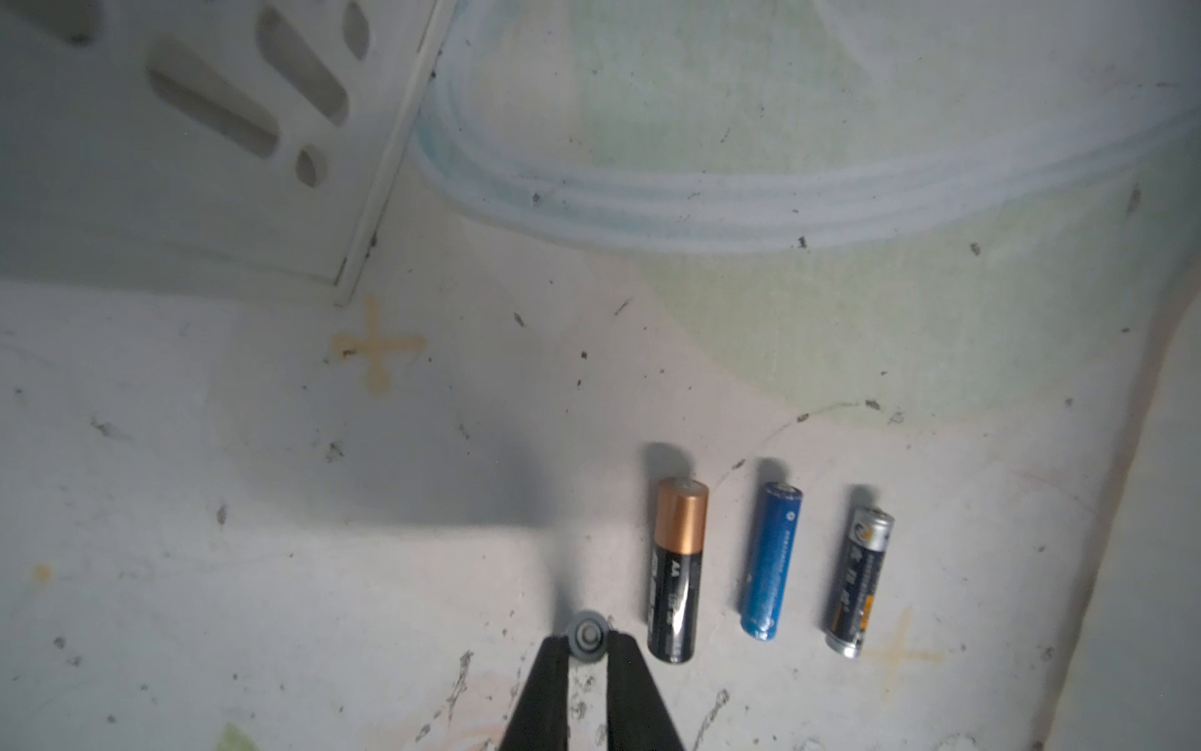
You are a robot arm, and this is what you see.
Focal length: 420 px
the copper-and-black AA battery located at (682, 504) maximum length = 5.0cm
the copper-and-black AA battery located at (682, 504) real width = 1.3cm
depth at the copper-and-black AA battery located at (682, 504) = 11.2cm
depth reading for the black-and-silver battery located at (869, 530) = 12.2cm
